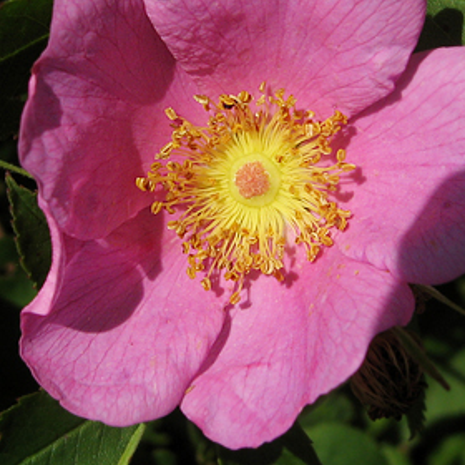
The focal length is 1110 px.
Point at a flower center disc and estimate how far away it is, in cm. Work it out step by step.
Location: (248, 185)
Endpoints: (176, 233), (346, 120)
Apparent size = sqrt((346 - 176)**2 + (233 - 120)**2) = 204 px
True size ~ 2.2 cm
Distance from the camera = focal length * true size / apparent size = 1110 * 2.2 / 204 = 12.0 cm
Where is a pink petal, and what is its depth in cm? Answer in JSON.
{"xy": [100, 93], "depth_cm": 10.5}
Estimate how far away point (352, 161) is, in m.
0.111
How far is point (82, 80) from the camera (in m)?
0.103
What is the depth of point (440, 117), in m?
0.103
